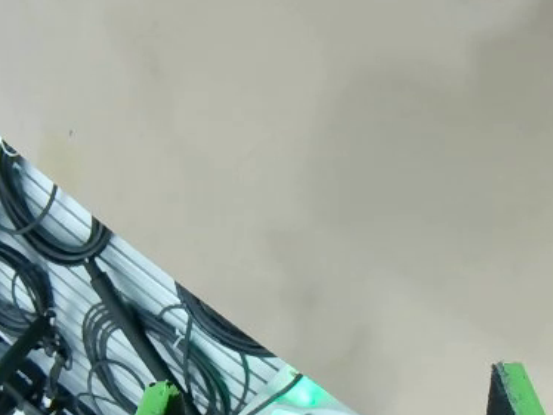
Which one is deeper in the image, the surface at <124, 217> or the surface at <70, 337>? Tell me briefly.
The surface at <70, 337>, I'd say.

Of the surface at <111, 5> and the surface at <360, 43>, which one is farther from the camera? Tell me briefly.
The surface at <111, 5>.

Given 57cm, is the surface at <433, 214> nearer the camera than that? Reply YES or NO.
YES.

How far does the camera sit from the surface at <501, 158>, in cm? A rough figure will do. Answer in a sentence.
The camera is 24cm from the surface at <501, 158>.

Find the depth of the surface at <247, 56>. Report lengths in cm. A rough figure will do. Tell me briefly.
Around 28cm.

